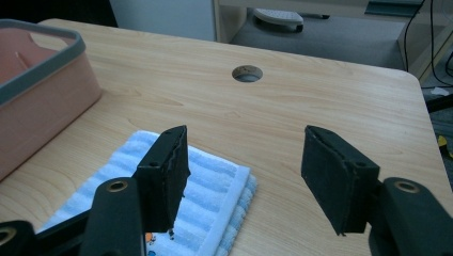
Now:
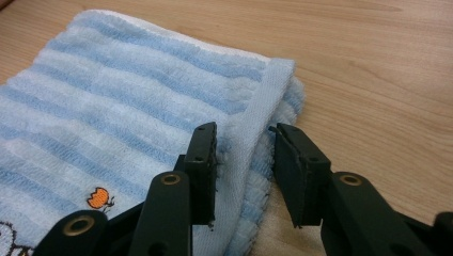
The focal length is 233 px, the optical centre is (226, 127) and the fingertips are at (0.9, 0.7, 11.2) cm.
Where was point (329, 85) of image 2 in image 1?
[269, 177]
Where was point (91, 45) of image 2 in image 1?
[143, 151]
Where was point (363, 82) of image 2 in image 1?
[287, 175]
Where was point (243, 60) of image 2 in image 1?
[225, 164]
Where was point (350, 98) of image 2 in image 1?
[280, 184]
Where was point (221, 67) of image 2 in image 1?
[212, 166]
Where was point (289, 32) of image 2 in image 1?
[250, 144]
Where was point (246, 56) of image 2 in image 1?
[227, 162]
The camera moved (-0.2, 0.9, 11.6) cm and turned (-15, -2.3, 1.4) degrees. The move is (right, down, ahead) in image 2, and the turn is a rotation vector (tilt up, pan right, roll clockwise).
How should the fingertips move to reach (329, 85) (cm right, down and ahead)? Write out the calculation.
Same point in image 1: (269, 177)
Lens distortion: small
Without the rotation = (269, 177) rotated by (15, 2.3, -1.4) degrees = (278, 114)
Parallax in x = 278 - 329 = -51 px
Pixels from centre = 278 - 226 = 52 px
Depth = (focal length * move right - pixels from centre * move ahead) / parallax = (233 * (-0.2) - 52 * 11.6) / (-51) = (-46.6 - 603.2) / (-51) = -649.8 / (-51) = 12.7 cm
Right of the camera = (x - centre x) * depth / focal length = (329 - 226) * 12.7 / 233 = 5.6 cm
Down from the camera = (y - centre y) * depth / focal length = (85 - 127) * 12.7 / 233 = -2.3 cm
Offset = (right, down, depth) - fingertips = (5.6, -2.3, 12.7) - (0.9, 0.7, 11.2) = (4.7, -3.0, 1.5) cm
Is that point where the fingertips would close? no
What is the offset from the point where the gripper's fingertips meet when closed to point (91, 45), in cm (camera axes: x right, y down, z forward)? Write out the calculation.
Same point in image 1: (143, 151)
Lens distortion: small
Without the rotation = (143, 151) rotated by (15, 2.3, -1.4) degrees = (153, 92)
Parallax in x = 153 - 91 = 62 px
Pixels from centre = 153 - 226 = -73 px
Depth = (focal length * move right - pixels from centre * move ahead) / parallax = (233 * (-0.2) - (-73) * 11.6) / 62 = (-46.6 - (-846.8)) / 62 = 800.2 / 62 = 12.9 cm
Right of the camera = (x - centre x) * depth / focal length = (91 - 226) * 12.9 / 233 = -7.5 cm
Down from the camera = (y - centre y) * depth / focal length = (45 - 127) * 12.9 / 233 = -4.5 cm
Offset = (right, down, depth) - fingertips = (-7.5, -4.5, 12.9) - (0.9, 0.7, 11.2) = (-8.4, -5.2, 1.7) cm
Is that point where the fingertips would close? no
